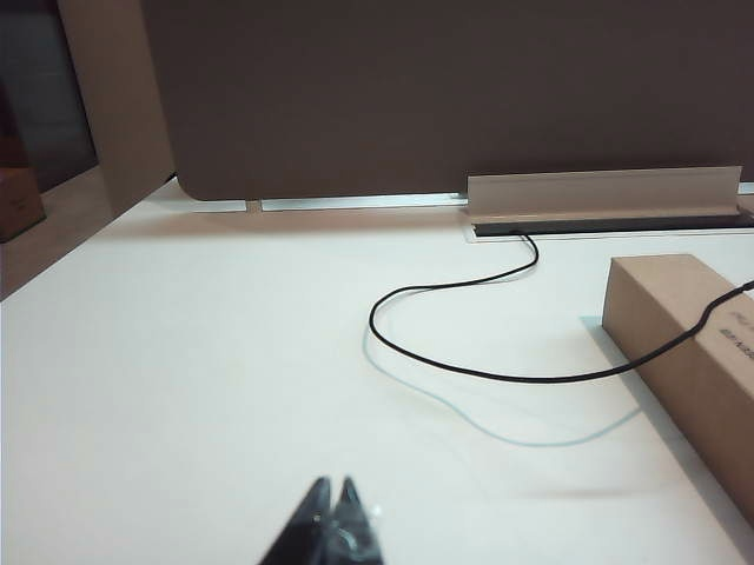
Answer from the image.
What's the camera's distance to the box at [695, 353]?
[1] 326 mm
[2] 509 mm
Answer: [1]
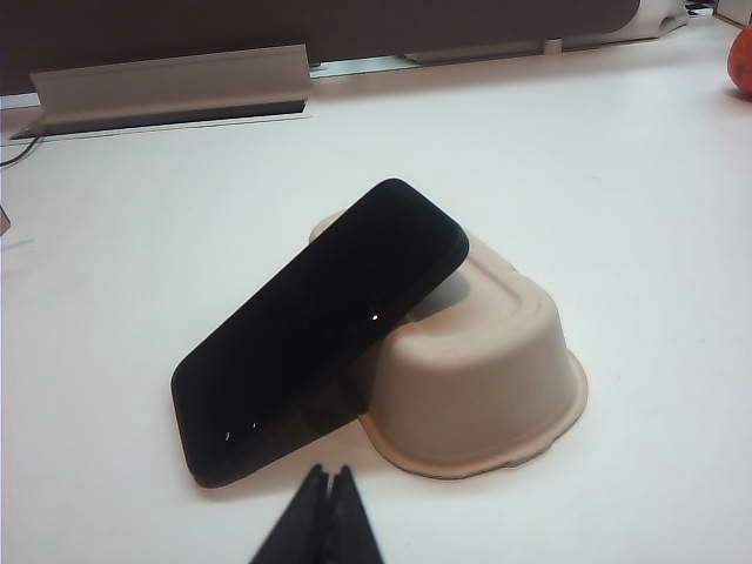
What's the camera's distance to the phone?
[1] 396 mm
[2] 248 mm
Answer: [2]
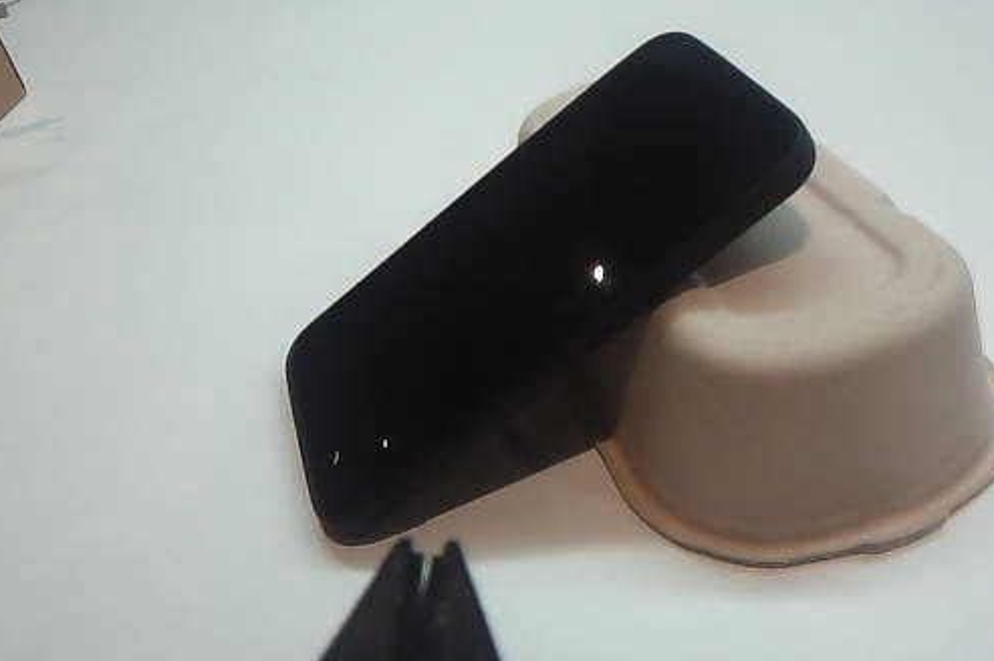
What's the camera's distance to the beige pulp tray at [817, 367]?
[1] 213 mm
[2] 127 mm
[3] 357 mm
Answer: [1]
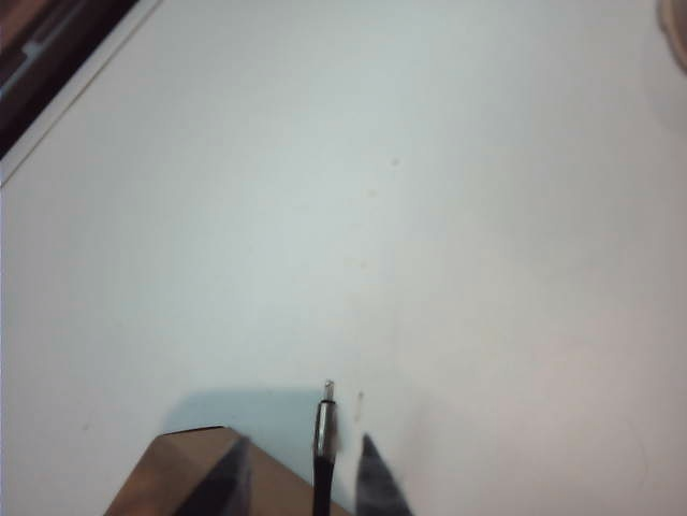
What's the camera's distance to the cardboard box at [184, 477]?
[1] 294 mm
[2] 100 mm
[3] 171 mm
[4] 506 mm
Answer: [3]
